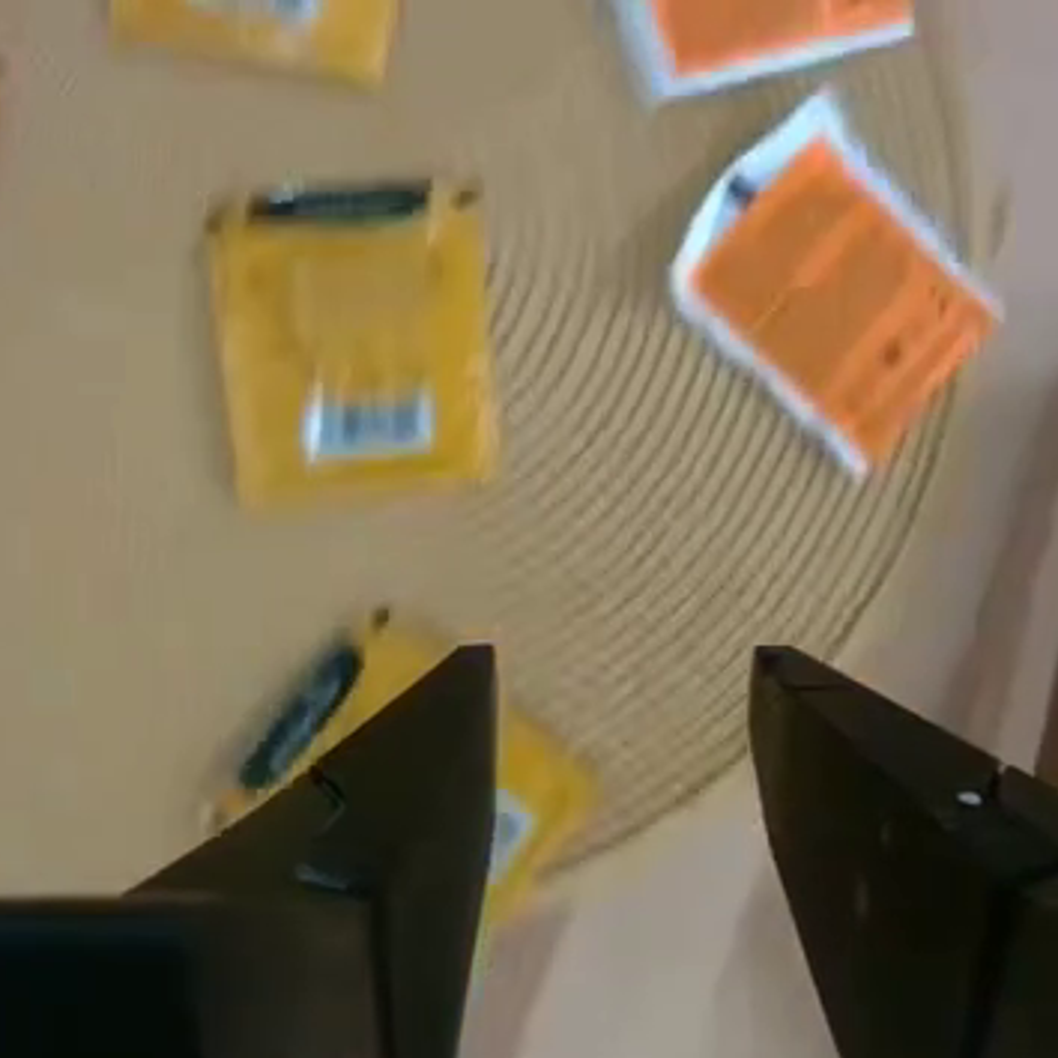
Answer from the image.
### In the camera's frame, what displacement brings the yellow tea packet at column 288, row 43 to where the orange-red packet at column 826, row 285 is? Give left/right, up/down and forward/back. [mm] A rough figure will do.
right: 135, down: 53, forward: 21

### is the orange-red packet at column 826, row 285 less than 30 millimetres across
nope

